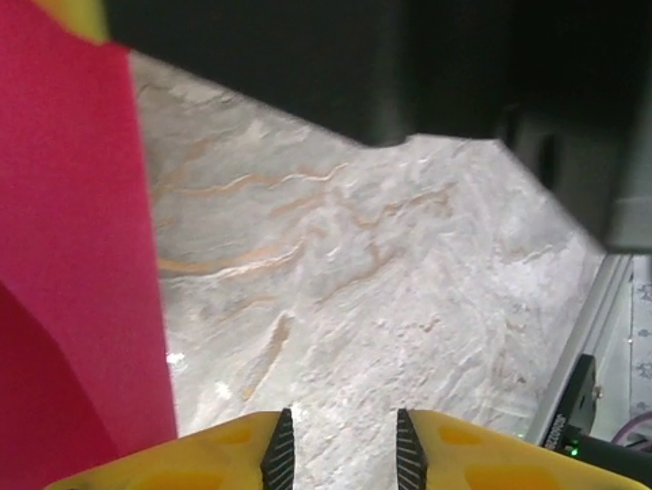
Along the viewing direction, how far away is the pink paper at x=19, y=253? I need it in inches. Maybe 3.4 inches.
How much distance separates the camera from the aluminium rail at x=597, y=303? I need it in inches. Its depth is about 18.1 inches.
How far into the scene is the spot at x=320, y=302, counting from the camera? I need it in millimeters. 152 millimeters from the camera.
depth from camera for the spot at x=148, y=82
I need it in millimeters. 103 millimeters.
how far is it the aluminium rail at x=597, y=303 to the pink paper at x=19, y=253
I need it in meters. Looks like 0.473 meters.
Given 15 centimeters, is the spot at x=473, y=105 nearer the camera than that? yes
